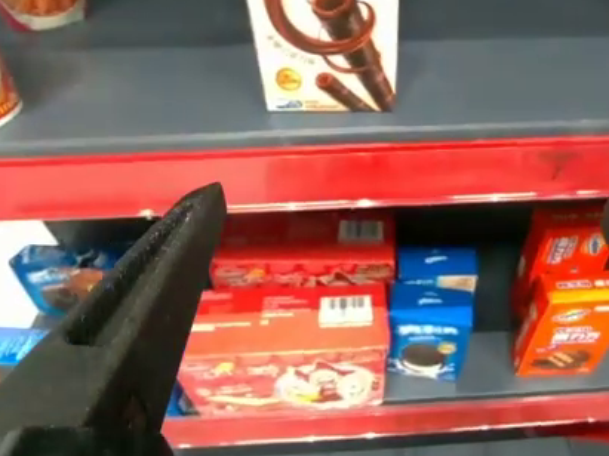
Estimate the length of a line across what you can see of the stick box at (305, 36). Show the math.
Physical size ≈ 8.5 cm
Edge pixels: (254, 36), (397, 36)
Apparent size = 397 − 254 = 143 px
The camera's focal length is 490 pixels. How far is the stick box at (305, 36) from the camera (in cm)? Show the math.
Depth = focal length × physical size / apparent size = 490 × 8.5 / 143 = 29.1 cm
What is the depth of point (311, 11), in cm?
27.3
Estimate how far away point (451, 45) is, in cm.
38.5
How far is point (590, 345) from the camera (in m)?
0.590
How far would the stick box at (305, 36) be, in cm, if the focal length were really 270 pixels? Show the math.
Depth = focal length × physical size / apparent size = 270 × 8.5 / 143 = 16.0 cm
